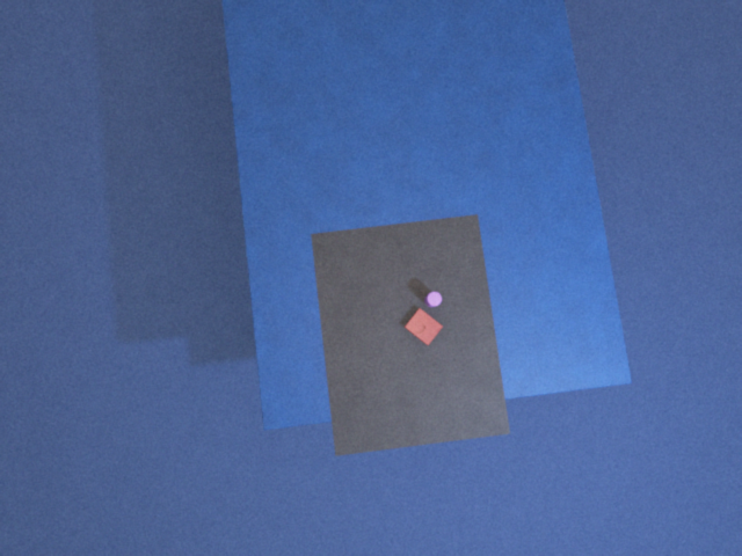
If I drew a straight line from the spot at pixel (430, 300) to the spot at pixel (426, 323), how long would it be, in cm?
6.6 cm
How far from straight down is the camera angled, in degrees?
6°
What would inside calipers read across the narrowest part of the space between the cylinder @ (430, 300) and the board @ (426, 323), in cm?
1.7 cm
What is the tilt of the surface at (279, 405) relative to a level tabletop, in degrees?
0°
